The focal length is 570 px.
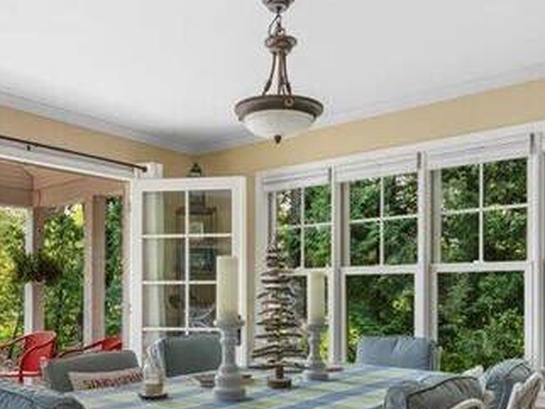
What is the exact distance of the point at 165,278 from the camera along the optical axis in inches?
180

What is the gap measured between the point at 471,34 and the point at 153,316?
2.96 meters

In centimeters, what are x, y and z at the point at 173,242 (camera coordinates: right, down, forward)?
(-81, 31, 459)

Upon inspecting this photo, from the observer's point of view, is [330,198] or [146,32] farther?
[330,198]

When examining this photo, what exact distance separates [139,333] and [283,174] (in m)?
1.71

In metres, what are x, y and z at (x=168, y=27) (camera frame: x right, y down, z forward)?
(-0.53, -0.87, 2.93)

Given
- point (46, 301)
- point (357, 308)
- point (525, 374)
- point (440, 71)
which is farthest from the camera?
point (46, 301)

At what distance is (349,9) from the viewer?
111 inches

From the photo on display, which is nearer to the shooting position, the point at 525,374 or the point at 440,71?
the point at 525,374

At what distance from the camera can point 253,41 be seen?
311 centimetres

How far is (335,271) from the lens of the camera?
14.4 feet

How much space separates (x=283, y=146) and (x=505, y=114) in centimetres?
164

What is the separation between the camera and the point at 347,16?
2887 millimetres

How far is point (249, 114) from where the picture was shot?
8.05 ft

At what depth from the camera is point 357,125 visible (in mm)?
4356

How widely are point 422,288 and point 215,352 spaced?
153 centimetres

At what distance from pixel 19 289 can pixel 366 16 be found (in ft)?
23.7

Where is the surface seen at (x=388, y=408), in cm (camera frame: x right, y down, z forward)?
(32, 57, 159)

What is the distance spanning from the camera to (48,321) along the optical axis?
7.77 m

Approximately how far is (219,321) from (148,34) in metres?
1.63

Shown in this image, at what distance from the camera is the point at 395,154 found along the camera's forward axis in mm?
4151

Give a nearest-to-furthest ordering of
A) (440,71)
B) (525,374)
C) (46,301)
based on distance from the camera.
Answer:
(525,374) → (440,71) → (46,301)

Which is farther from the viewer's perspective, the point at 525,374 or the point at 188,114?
the point at 188,114
